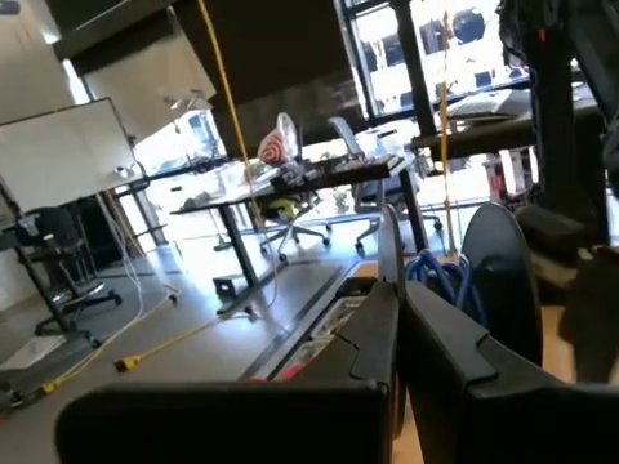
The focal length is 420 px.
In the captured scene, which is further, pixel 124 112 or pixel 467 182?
pixel 124 112

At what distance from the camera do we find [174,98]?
4635 mm

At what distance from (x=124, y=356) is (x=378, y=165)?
2.261 meters

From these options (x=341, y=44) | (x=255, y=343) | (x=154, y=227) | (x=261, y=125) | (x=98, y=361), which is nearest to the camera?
(x=255, y=343)

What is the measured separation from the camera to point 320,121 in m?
3.723

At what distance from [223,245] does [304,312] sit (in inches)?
87.35

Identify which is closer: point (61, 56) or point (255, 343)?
point (255, 343)

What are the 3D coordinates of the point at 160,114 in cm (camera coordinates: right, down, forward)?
(-162.2, -129.7, 477.3)

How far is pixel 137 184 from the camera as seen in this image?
16.728 ft

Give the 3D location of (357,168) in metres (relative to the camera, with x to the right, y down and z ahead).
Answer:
(0.260, -0.338, 2.203)

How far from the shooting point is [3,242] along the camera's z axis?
323.1cm

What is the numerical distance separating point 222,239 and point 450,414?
5033 millimetres

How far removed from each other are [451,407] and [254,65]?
4063 mm

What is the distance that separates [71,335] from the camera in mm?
3552

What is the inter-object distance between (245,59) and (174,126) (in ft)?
4.495

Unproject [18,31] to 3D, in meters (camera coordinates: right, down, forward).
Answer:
(-2.910, -2.020, 4.512)

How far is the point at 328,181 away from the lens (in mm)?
2318

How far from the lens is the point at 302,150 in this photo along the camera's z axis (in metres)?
3.793

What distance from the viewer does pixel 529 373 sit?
0.058m

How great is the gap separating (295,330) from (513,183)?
86.68 inches

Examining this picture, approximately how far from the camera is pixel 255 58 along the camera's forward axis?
12.358 ft

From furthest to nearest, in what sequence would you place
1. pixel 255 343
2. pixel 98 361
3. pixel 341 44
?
1. pixel 341 44
2. pixel 98 361
3. pixel 255 343

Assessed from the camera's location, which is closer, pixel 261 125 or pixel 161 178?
pixel 261 125
